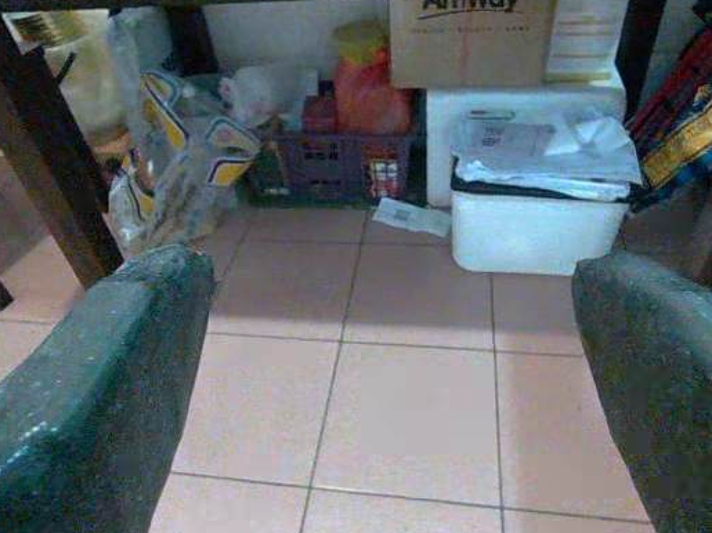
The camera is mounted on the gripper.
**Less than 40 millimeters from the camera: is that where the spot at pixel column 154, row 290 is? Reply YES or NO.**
NO.

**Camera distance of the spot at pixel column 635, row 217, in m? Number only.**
1.161

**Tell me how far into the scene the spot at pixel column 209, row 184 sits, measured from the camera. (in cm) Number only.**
111.9

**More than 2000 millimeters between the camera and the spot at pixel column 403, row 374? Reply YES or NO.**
NO.

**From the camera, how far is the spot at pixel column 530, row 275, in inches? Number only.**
42.1

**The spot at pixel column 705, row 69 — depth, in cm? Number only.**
112.6

